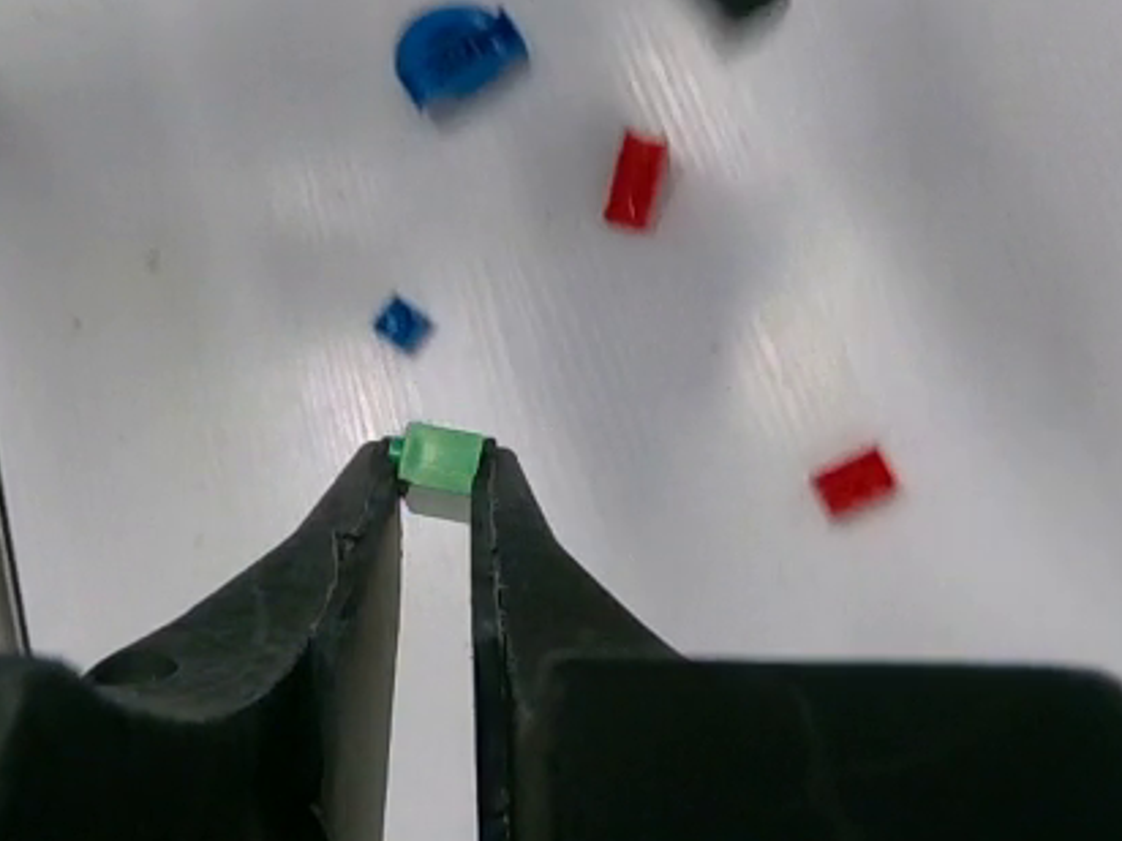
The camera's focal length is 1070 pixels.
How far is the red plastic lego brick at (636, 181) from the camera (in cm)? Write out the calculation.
Physical span ≈ 3.2 cm
Edge pixels: (626, 224), (648, 137)
Span in pixels = √((648 - 626)² + (224 - 137)²) = 90 px
Depth = focal length · physical span / span in pixels = 1070 · 3.2 / 90 = 38.0 cm
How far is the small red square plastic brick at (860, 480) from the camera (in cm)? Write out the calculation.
Physical span ≈ 2.4 cm
Edge pixels: (824, 499), (889, 466)
Span in pixels = √((889 - 824)² + (499 - 466)²) = 73 px
Depth = focal length · physical span / span in pixels = 1070 · 2.4 / 73 = 35.2 cm
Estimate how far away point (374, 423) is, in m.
0.40
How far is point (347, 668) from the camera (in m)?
0.07
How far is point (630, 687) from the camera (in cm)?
3.4
